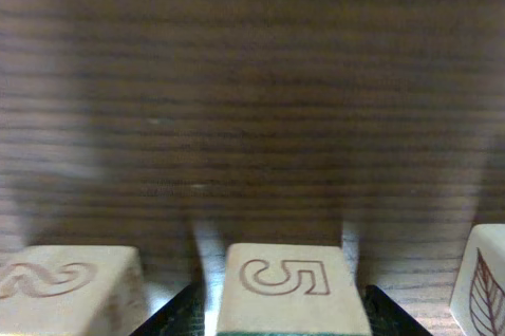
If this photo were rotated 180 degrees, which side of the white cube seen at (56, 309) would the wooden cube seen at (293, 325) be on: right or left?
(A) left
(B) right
(A) left
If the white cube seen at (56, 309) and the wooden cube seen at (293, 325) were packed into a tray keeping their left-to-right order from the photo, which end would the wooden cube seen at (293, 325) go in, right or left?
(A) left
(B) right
(B) right
